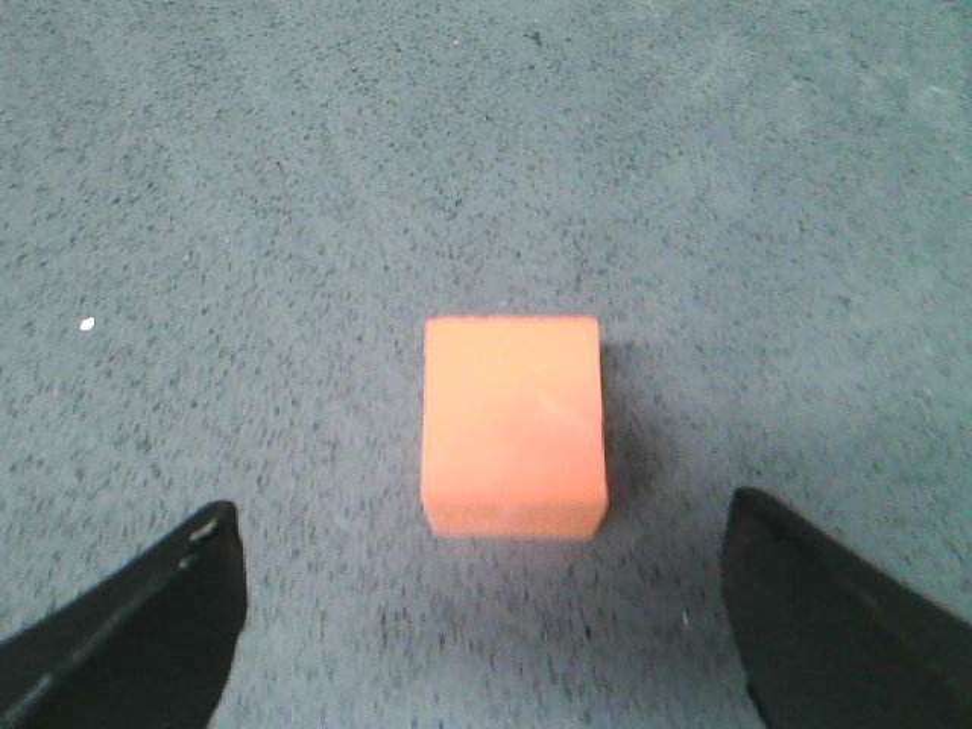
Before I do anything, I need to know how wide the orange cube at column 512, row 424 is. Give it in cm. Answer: 5.8 cm
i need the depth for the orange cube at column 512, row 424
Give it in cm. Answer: 24.0 cm
